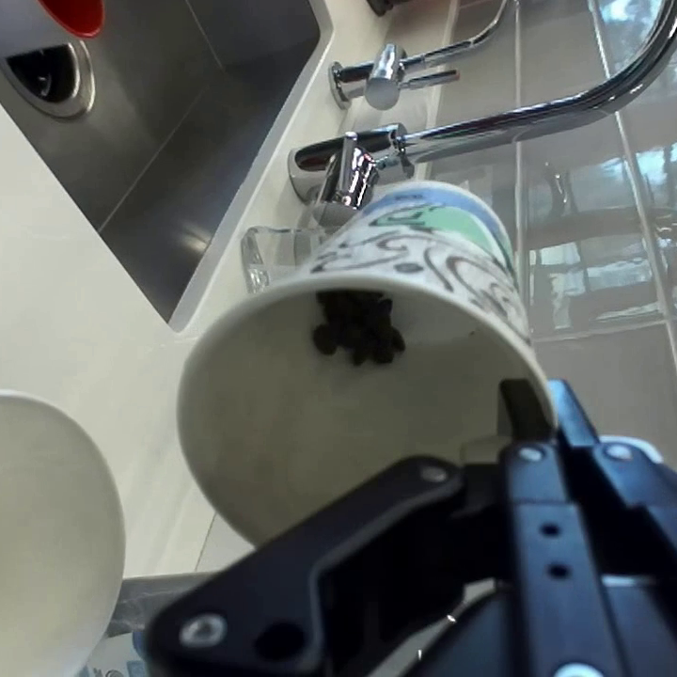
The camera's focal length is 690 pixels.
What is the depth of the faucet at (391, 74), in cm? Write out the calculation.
True size ≈ 19.5 cm
Edge pixels: (333, 96), (489, 38)
Size in pixels = √((489 - 333)² + (96 - 38)²) = 166 px
Depth = focal length × true size / size in pixels = 690 × 19.5 / 166 = 81.1 cm
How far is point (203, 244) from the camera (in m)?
0.57
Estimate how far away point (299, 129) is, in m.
0.69
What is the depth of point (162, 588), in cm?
32.1
